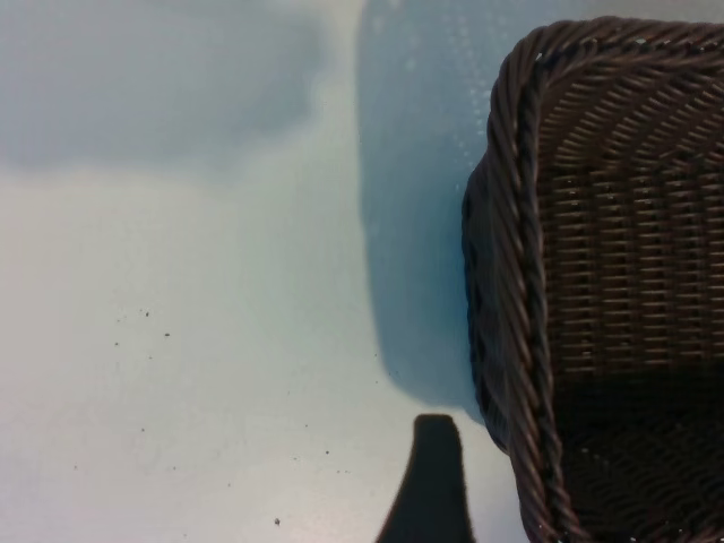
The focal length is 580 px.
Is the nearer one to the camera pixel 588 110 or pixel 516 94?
pixel 516 94

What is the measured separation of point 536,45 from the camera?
0.654 ft

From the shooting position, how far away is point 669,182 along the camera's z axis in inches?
11.69

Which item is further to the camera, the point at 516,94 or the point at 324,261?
the point at 324,261

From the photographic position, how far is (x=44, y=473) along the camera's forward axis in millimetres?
234

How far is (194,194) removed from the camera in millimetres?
254

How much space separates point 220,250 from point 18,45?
0.11m

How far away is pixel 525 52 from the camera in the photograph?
199 mm

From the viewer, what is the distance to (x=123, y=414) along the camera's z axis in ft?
0.80

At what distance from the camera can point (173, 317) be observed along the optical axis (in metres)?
0.25

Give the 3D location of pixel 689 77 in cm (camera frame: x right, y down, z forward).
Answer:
(12.6, -7.1, 23.3)

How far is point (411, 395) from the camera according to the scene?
27.9cm

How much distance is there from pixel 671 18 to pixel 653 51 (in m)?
0.14

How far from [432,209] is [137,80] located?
0.472ft

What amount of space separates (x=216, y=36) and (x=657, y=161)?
0.22 metres

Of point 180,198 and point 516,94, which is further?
point 180,198

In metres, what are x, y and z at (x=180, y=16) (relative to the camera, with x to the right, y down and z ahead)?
(-0.082, -0.104, 0.255)

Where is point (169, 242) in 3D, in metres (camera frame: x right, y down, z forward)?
(-0.085, -0.006, 0.250)

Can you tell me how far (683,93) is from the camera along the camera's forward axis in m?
0.24

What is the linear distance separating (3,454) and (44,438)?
0.049ft

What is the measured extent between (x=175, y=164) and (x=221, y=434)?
0.387ft
